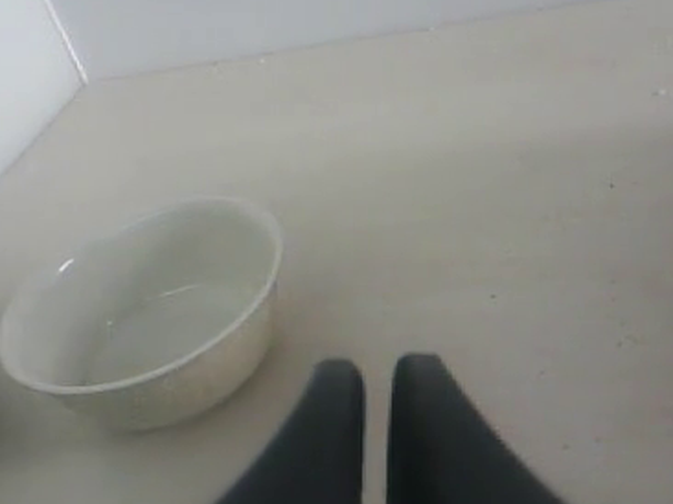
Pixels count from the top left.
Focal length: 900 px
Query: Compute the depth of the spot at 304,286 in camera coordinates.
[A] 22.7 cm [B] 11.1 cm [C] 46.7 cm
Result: [C]
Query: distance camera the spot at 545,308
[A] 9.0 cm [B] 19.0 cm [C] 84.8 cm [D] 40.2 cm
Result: [D]
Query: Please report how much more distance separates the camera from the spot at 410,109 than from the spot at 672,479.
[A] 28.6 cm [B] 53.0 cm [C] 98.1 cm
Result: [A]
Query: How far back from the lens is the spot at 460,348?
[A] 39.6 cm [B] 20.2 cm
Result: [A]
